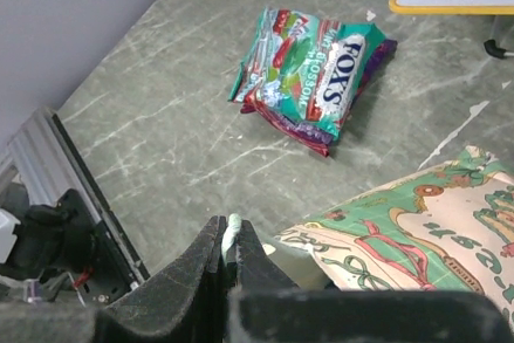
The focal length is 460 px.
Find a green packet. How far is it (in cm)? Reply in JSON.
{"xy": [303, 63], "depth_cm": 50.9}
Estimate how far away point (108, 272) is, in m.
0.626
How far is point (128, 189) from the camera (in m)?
0.666
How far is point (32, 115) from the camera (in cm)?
80.4
